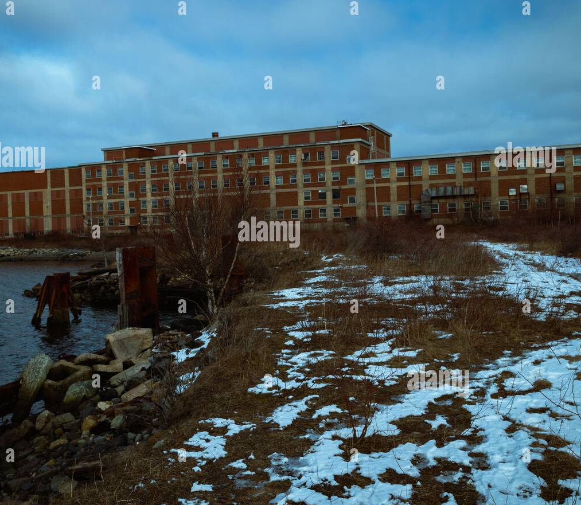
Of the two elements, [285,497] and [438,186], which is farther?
[438,186]

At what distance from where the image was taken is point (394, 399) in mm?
5450

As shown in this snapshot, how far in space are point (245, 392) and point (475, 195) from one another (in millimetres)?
58760

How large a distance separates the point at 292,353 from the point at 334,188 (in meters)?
60.4

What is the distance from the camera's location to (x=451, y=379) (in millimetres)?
5858

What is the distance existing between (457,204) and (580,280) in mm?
48970

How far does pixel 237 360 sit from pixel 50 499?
328 centimetres

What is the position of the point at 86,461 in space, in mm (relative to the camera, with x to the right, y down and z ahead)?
(-2169, 2216, 4998)

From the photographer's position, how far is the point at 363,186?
210 ft

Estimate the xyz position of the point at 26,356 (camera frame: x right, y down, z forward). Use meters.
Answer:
(-7.74, 3.04, 13.74)

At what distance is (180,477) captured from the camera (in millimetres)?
4045

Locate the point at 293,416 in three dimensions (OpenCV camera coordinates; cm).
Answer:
(3, 178, 522)

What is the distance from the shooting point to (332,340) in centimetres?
803

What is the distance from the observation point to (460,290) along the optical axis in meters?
11.1

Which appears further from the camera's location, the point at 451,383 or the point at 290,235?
the point at 290,235

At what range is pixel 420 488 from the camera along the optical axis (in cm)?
361

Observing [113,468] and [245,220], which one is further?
[245,220]

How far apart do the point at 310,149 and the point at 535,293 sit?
197ft

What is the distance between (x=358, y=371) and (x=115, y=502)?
11.9 ft

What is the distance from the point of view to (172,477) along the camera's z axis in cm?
405

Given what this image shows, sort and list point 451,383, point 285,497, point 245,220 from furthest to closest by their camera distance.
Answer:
point 245,220 → point 451,383 → point 285,497

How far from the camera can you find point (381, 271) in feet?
54.0

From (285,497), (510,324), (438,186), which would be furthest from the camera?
(438,186)
